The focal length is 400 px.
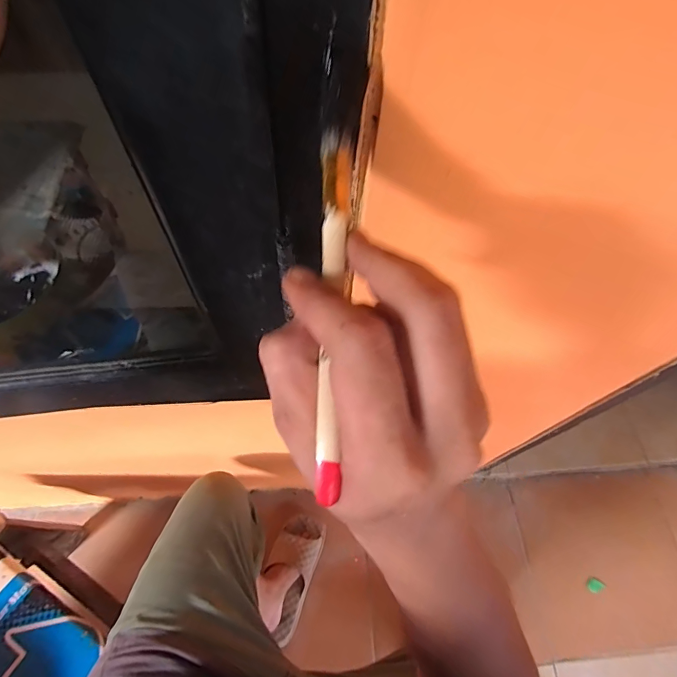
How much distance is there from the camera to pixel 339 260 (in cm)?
14.5

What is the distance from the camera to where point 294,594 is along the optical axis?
2.945 ft

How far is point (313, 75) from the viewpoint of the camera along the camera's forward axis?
152 millimetres

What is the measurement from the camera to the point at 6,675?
523 mm

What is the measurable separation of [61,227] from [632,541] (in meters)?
1.576

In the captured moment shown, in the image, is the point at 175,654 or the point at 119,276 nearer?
the point at 175,654

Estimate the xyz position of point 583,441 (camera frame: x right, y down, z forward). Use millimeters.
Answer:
(666, 280, 1076)

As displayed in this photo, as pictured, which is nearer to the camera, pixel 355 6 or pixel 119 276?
pixel 355 6

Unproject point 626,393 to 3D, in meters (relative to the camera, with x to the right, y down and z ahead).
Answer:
(0.387, 0.074, 0.531)

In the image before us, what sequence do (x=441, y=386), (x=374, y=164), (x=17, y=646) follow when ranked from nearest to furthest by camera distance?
(x=441, y=386) → (x=374, y=164) → (x=17, y=646)

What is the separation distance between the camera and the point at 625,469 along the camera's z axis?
3.573 ft

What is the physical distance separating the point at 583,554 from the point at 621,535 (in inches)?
4.89

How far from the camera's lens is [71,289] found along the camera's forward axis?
76.3 centimetres

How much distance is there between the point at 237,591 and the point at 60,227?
33.25 inches

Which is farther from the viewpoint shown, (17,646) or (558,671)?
(558,671)

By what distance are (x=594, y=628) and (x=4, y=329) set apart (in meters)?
1.401

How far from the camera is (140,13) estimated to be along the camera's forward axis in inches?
5.17

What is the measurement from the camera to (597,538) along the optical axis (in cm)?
100.5

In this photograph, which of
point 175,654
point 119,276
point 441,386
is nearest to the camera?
point 441,386

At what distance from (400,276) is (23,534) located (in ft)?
3.243

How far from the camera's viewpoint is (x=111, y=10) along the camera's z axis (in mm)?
129

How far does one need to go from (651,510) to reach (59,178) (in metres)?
1.688

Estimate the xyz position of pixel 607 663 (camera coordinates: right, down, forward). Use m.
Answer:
(0.603, 0.729, 0.886)
